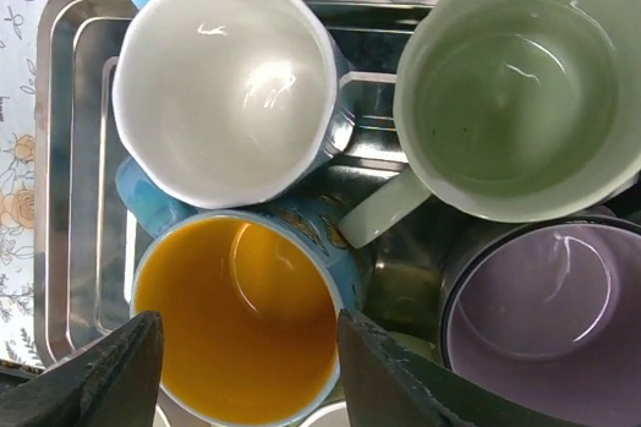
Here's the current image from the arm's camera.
Operator: Dragging the pale green mug at pixel [540, 74] to the left in the image: toward the centre or away from the centre?
1) away from the centre
2) toward the centre
Robot: 2)
Operator: Which side of the mauve mug at pixel [584, 324] is its far side from the gripper, right or left, as the camera sees it?
1) left
2) right
Robot: 2)
